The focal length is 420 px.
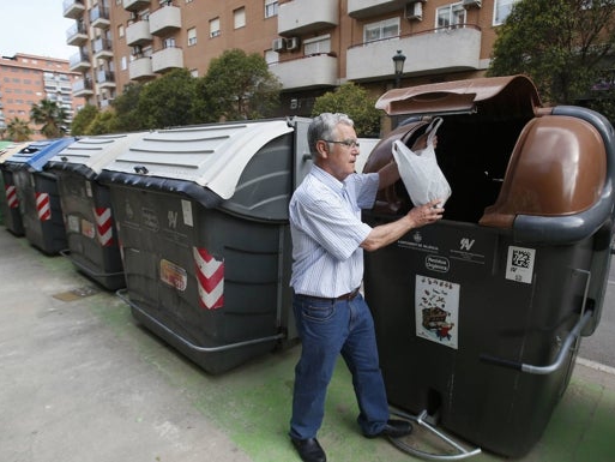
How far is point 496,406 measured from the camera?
208cm

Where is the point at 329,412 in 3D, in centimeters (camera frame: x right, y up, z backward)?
(14, -114, -266)

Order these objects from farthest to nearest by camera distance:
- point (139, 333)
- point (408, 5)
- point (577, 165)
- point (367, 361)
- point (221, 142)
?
point (408, 5), point (139, 333), point (221, 142), point (367, 361), point (577, 165)

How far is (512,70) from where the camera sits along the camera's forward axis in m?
10.6

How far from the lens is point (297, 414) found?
7.44ft

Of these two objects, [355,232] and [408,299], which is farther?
[408,299]

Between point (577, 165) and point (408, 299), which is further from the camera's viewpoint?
point (408, 299)

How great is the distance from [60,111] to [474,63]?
160ft

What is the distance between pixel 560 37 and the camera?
978 centimetres

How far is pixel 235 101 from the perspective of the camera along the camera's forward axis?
1921 cm

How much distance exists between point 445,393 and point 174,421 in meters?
1.62

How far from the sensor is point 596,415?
2.60 m

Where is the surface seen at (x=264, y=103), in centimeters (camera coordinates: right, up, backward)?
(-194, 573, -1911)

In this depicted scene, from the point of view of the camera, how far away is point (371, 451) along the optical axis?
231 cm

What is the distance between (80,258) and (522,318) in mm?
5154

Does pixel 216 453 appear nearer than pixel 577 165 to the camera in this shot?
No

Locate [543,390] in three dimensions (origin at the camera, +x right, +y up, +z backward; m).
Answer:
(1.13, -0.76, -2.01)

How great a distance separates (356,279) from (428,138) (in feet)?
2.58

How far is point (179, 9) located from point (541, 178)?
29182mm

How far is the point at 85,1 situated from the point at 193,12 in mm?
21695

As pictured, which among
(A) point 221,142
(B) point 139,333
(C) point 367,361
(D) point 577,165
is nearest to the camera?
(D) point 577,165

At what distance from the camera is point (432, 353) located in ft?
7.42

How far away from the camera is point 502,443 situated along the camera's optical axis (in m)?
2.13
